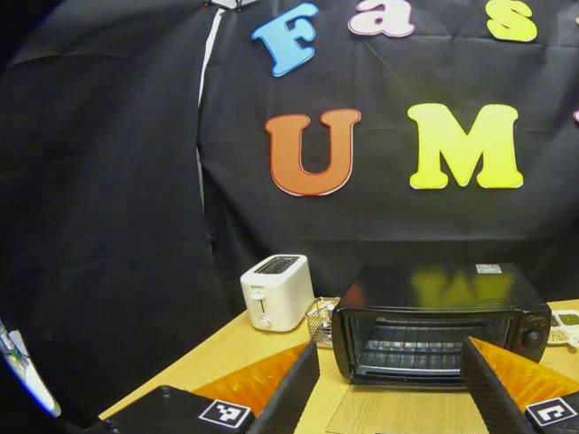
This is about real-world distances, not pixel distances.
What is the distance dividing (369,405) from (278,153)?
798 millimetres

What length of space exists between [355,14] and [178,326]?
4.339 ft

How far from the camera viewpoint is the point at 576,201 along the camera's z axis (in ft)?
1.598

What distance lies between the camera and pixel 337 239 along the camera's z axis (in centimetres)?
83.3

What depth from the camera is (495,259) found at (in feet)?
2.044

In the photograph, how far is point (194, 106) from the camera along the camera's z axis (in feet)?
2.937

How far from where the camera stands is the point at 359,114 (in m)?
0.778

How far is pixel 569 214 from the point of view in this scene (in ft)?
1.646

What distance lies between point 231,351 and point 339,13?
3.946 ft

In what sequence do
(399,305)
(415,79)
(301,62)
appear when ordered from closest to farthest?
(399,305)
(415,79)
(301,62)

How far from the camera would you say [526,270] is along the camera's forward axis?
0.577 metres

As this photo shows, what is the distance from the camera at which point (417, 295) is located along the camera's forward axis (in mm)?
381

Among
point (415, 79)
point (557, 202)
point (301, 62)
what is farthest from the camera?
point (301, 62)

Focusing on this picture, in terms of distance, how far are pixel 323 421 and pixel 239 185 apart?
0.794 m

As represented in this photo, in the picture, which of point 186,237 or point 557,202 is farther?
point 186,237

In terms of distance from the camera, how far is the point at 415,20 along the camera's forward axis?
66.6cm

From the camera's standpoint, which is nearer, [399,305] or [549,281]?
[399,305]

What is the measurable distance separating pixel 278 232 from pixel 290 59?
0.666 m

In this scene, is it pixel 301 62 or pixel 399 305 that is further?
pixel 301 62

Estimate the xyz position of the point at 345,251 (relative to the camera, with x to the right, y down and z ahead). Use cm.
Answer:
(16.2, 11.6, 82.0)

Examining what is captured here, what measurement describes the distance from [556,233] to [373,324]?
603mm

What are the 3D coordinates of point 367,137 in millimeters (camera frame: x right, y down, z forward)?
(213, -266, 774)

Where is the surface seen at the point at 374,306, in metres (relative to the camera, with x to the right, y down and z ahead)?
(0.115, 0.147, 0.373)
